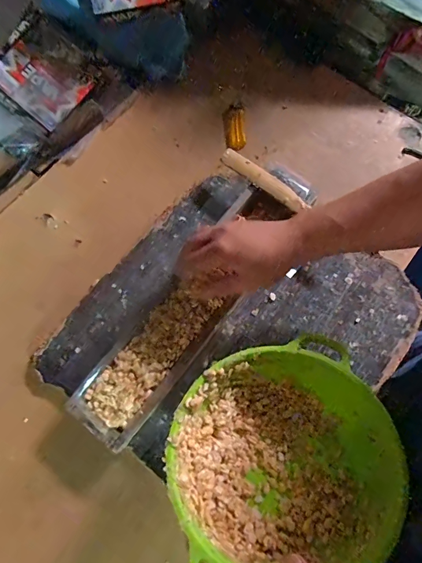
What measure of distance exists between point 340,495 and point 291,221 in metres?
0.286

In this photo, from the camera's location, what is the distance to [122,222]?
563 millimetres

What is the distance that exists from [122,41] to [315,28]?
32.0 centimetres

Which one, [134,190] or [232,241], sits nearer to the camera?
[232,241]

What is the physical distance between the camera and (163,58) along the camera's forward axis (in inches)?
22.31

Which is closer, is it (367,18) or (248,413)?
(248,413)

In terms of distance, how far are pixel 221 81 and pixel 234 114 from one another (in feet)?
0.193

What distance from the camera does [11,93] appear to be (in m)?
0.579

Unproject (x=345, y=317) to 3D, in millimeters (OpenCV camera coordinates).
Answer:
(187, 50, 492)

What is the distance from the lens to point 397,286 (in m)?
0.500

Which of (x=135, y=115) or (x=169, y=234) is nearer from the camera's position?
(x=169, y=234)

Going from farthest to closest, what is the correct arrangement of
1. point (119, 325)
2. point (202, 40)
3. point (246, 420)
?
point (202, 40)
point (119, 325)
point (246, 420)

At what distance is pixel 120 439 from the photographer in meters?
0.422

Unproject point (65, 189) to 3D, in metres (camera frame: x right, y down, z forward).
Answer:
(-0.228, -0.145, 0.559)

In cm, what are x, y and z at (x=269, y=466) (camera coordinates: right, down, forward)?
(6.5, 20.5, 39.4)

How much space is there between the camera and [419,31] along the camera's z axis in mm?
575

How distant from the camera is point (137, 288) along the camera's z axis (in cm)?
50.8

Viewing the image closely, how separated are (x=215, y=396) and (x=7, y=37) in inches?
25.38

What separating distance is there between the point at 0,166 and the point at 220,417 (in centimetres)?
51.2

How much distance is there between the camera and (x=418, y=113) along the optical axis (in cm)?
62.3

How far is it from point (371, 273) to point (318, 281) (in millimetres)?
76

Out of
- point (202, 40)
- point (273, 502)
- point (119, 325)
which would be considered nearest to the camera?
point (273, 502)

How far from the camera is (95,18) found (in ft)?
1.771
